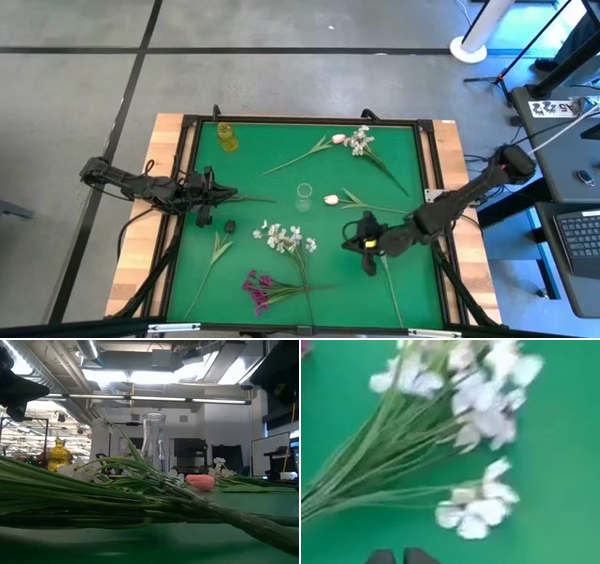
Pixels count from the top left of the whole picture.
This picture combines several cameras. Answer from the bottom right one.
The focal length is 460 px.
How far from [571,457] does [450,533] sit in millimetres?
78

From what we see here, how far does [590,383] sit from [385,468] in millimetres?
131

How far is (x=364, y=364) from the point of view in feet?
1.15

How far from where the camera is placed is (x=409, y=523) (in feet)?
0.87

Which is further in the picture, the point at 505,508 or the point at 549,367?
the point at 549,367

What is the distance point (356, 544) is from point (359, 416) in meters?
0.10

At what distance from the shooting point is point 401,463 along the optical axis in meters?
0.28

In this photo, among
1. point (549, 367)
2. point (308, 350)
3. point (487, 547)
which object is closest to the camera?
point (487, 547)

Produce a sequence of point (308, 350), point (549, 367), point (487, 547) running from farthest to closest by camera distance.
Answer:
point (308, 350)
point (549, 367)
point (487, 547)

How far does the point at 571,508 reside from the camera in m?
0.25

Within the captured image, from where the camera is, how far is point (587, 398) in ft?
0.96

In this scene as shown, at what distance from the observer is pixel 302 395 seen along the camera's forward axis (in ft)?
1.13

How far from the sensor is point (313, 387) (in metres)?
0.35

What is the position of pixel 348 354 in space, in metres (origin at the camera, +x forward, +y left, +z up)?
(0.360, 0.080, 0.076)

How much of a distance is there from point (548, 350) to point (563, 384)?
31 mm

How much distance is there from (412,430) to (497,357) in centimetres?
7.1

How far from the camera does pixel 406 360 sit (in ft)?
0.94

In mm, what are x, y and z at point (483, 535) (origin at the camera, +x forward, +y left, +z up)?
(252, -16, -44)

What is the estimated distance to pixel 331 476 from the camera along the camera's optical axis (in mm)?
266

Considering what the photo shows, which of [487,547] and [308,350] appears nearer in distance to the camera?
[487,547]

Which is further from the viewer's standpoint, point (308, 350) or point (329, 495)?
point (308, 350)

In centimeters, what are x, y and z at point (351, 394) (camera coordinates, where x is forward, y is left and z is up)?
(33.4, 7.3, 4.2)

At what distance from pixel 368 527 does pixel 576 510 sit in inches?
4.46
